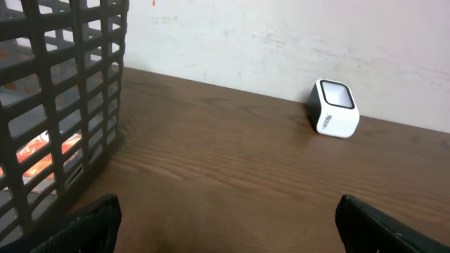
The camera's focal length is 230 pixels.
What move in the plane normal to the approach direction makes the tool tip face the basket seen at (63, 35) head-on?
A) right: 0.213 metres, then up: 0.049 metres
B) left: 0.213 metres, then down: 0.049 metres
C) left: 0.213 metres, then up: 0.049 metres
D) right: 0.213 metres, then down: 0.049 metres
Answer: C
I need the approach-axis distance from the fingertips to the basket.
A) 0.588 metres
B) 0.160 metres
C) 0.246 metres
D) 0.381 metres
Answer: C
